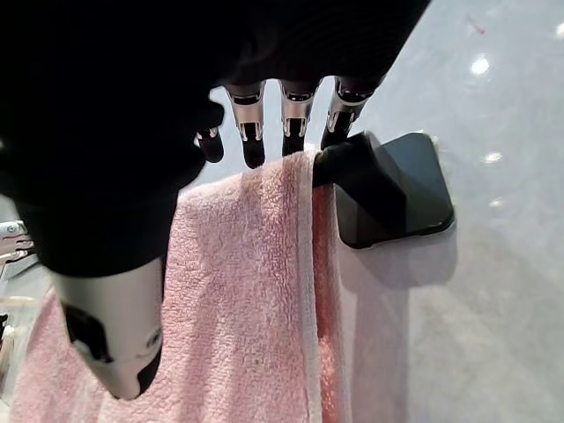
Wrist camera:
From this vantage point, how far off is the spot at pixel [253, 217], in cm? 16.1 cm.
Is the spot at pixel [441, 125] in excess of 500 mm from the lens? No.
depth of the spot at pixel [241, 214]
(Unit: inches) 6.5 in.
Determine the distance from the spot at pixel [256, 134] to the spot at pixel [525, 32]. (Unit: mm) 212 mm.
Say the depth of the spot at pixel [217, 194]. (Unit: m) 0.172 m.
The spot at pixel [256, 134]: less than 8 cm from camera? No.
